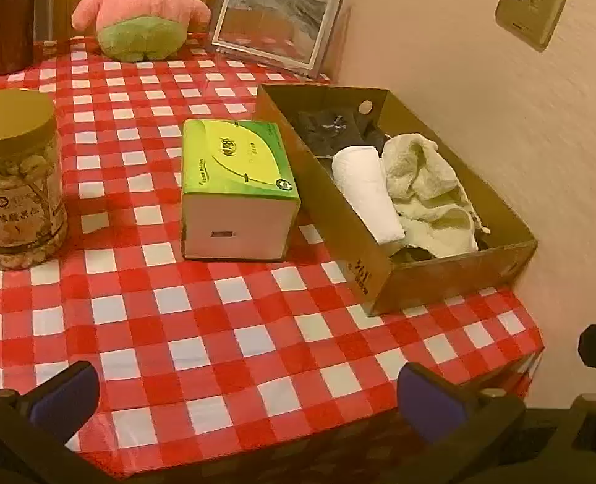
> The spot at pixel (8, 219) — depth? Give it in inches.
About 12.9 in.
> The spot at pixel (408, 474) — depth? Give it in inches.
About 2.6 in.
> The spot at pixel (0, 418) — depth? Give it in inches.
About 2.8 in.
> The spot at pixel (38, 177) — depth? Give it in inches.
About 12.9 in.
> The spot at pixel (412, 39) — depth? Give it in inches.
About 24.4 in.
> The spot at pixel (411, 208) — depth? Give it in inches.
About 19.8 in.
